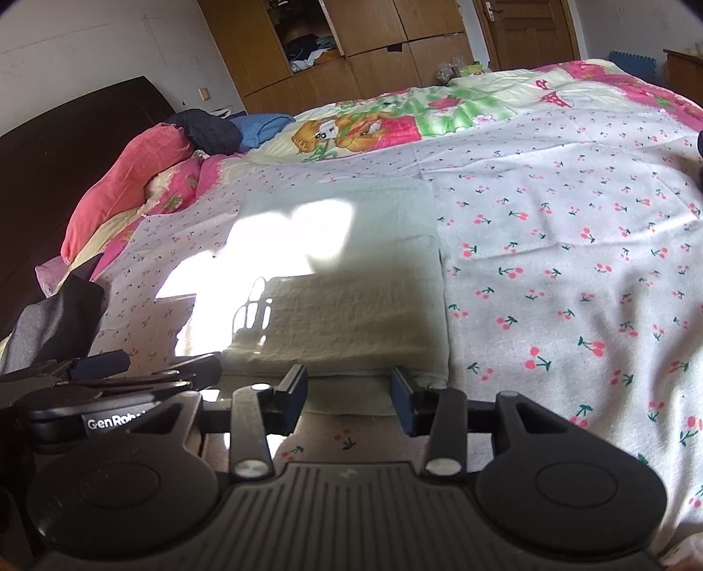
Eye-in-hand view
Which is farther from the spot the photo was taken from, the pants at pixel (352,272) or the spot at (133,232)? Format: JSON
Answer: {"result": "spot at (133,232)"}
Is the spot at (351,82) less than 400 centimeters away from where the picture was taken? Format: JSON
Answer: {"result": true}
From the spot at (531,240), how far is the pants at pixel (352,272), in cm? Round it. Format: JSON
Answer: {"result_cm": 14}
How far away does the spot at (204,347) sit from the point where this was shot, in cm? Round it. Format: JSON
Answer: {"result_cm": 20}
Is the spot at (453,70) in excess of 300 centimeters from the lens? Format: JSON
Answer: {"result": false}
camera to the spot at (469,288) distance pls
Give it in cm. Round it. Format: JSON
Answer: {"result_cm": 21}
